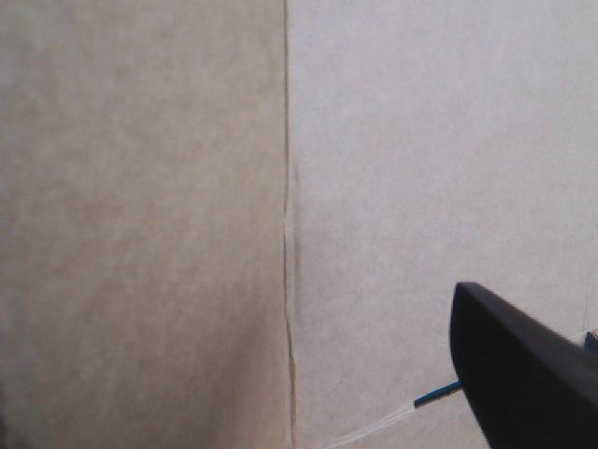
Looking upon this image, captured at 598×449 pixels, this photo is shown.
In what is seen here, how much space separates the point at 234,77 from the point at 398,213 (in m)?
0.09

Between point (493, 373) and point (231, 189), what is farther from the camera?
point (231, 189)

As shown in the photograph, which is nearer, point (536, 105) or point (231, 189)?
point (231, 189)

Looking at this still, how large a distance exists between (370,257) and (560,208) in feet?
0.41

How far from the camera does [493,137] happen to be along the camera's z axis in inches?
8.28

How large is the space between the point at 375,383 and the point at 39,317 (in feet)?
0.45

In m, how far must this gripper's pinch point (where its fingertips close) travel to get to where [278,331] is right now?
0.06

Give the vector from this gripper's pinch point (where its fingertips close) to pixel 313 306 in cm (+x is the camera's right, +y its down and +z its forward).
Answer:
(0.5, 0.9, 5.9)

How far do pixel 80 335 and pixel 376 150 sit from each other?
0.12m

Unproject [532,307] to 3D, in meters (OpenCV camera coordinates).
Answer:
(0.126, 0.057, 0.250)

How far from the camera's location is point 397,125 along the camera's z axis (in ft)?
0.60

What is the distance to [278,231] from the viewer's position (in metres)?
0.17

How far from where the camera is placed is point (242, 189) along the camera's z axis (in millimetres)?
155

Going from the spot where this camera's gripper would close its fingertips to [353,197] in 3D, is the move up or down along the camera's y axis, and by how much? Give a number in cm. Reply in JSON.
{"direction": "up", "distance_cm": 3.3}

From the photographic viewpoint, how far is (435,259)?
8.15 inches

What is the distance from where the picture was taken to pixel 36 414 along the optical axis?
0.237 ft

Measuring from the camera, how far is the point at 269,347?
170 millimetres

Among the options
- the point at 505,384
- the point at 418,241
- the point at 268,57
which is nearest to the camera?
the point at 505,384

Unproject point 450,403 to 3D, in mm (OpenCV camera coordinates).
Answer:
(77, 100, 232)

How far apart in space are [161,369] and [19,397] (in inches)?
3.08

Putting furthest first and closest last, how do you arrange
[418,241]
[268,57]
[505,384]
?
[418,241]
[268,57]
[505,384]

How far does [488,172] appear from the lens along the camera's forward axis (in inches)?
8.39

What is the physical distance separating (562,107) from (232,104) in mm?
174

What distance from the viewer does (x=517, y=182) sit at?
22.4 cm

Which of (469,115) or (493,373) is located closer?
(493,373)

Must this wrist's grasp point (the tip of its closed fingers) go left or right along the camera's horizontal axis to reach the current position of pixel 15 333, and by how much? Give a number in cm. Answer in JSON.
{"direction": "left", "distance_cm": 7.8}

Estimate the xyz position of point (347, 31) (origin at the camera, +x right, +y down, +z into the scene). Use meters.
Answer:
(0.018, -0.060, 0.164)
